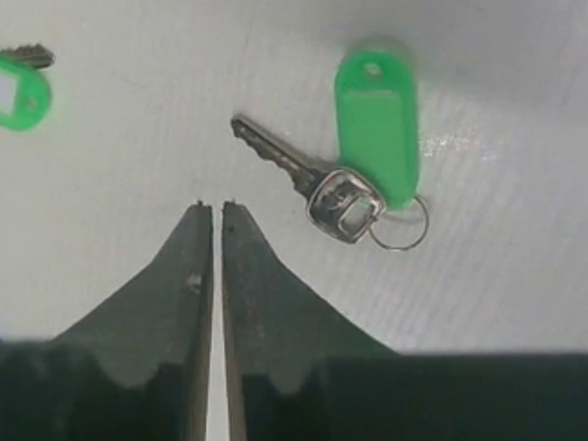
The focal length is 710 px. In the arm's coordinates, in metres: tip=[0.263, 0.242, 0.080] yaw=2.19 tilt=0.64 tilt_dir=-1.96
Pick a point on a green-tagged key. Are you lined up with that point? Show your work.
Green-tagged key: pixel (377, 141)
Going straight down, the gripper lands at: (307, 114)
Error right in the picture ≈ 0.021 m
Error up in the picture ≈ -0.005 m
Picture right, in the arm's axes = (cos(yaw), sin(yaw)) = (cos(2.19), sin(2.19)) = (-0.580, 0.814)
Picture up, in the arm's axes = (-sin(yaw), cos(yaw)) = (-0.814, -0.580)
Move = error right × picture right + error up × picture up = 0.021 × (-0.580, 0.814) + (-0.005) × (-0.814, -0.580) = (-0.008, 0.020) m
New position = tip + move = (0.263, 0.242) + (-0.008, 0.020) = (0.255, 0.262) m
Distance to move = √((-0.008)² + 0.020²) = 0.022 m
Lined up (within 0.02 m)? 0.022 ≥ 0.02, so no
